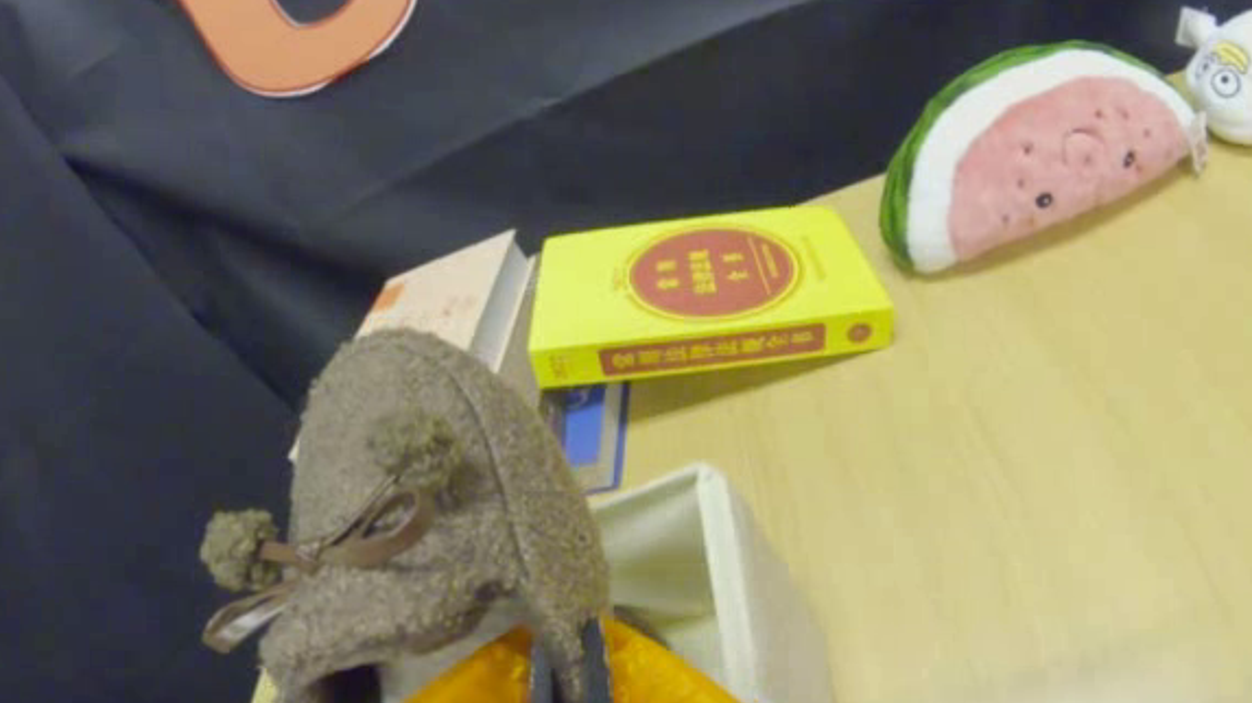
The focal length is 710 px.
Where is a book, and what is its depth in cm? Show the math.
Pixel: (711, 293)
Opposite edges: (532, 313), (877, 273)
Size in the image = √((877 − 532)² + (313 − 273)²) = 347 px
Physical size ≈ 27.1 cm
Depth = focal length × physical size ÷ size in the image = 710 × 27.1 ÷ 347 = 55.4 cm
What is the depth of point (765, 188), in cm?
81.8
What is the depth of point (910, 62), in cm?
70.8
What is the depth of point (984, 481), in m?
0.367
